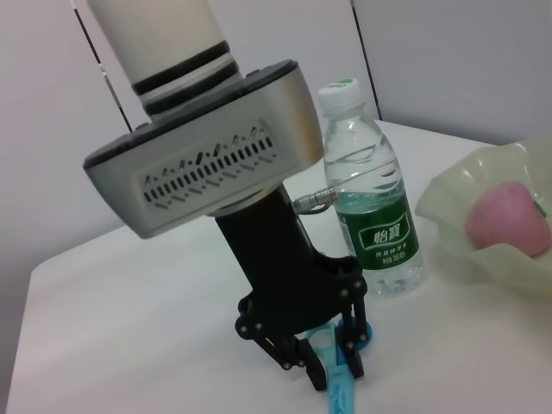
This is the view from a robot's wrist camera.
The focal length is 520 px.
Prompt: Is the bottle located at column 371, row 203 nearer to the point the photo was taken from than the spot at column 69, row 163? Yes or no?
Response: yes

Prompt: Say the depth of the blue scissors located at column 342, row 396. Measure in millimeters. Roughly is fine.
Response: approx. 349 mm

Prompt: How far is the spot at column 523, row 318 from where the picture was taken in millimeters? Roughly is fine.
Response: approx. 372 mm

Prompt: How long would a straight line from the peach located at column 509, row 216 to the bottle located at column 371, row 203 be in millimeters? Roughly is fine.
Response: approx. 110 mm

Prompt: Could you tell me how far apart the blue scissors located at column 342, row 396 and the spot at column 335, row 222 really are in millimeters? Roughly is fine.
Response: approx. 273 mm

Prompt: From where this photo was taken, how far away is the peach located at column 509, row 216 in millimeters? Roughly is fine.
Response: approx. 413 mm

